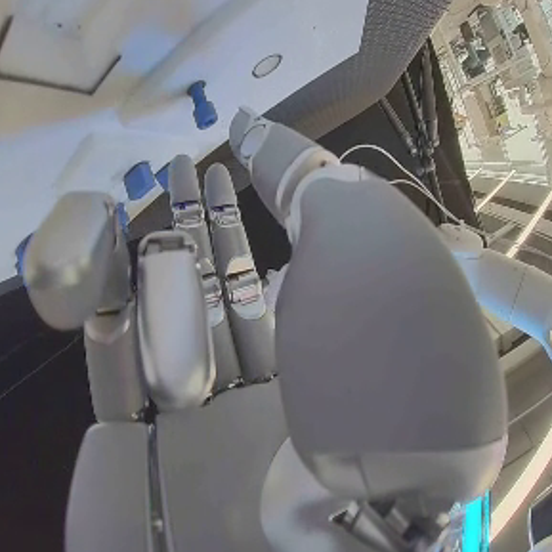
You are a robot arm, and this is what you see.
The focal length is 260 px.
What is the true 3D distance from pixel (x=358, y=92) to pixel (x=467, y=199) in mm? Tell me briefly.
Approximately 1274 mm.
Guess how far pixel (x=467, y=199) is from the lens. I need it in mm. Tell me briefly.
It's roughly 1216 mm from the lens.
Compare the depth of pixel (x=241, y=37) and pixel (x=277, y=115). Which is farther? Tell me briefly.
Pixel (x=277, y=115), it's more distant.
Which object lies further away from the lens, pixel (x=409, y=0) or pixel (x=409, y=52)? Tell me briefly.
Pixel (x=409, y=52) is farther.
